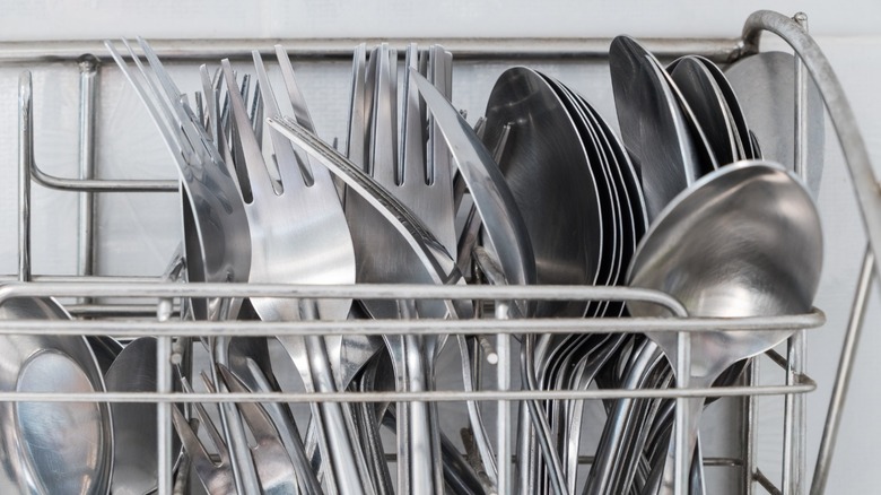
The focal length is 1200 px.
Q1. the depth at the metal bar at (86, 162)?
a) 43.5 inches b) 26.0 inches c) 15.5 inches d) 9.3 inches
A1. c)

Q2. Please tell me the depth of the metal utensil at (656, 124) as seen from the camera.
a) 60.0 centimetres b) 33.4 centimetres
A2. b)

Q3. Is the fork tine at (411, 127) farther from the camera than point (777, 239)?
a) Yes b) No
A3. a)

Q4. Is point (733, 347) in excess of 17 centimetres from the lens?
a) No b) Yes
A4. b)

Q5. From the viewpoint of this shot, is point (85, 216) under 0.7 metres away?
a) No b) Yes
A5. b)

